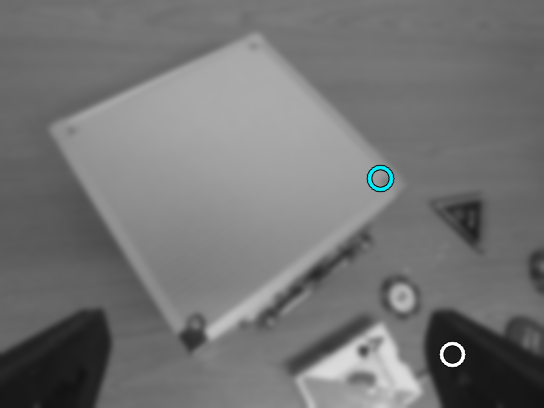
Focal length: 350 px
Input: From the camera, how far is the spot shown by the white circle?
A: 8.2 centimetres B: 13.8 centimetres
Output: A
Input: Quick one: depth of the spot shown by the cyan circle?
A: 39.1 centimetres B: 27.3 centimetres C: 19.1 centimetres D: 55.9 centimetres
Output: B
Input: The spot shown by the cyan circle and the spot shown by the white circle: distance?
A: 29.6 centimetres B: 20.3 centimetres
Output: B
